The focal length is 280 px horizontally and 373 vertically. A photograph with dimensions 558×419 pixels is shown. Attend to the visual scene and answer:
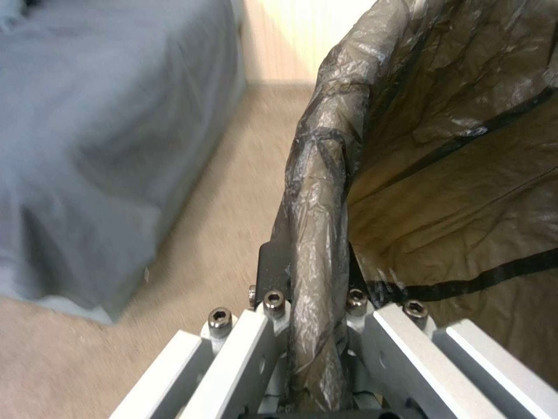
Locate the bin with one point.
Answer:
(316,191)

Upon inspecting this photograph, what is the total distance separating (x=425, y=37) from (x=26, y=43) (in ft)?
2.536

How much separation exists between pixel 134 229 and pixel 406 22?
0.405 meters

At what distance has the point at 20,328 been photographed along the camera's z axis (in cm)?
54.3

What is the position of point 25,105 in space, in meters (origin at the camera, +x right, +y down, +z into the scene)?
(-0.370, -0.117, 0.411)

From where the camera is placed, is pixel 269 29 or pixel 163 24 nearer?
pixel 163 24

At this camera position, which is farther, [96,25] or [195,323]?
[96,25]

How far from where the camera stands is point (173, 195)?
0.567m

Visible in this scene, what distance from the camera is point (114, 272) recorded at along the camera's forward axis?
1.375ft

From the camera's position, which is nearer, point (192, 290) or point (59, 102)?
point (59, 102)

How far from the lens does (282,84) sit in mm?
1021

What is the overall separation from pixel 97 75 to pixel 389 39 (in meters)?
0.478

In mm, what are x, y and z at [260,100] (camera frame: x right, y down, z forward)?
(-63, -287, 975)

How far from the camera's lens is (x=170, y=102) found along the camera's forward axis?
535mm

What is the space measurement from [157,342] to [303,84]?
774mm

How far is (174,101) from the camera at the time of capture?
1.797ft

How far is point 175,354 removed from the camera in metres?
0.084

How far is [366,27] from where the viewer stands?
0.142 metres
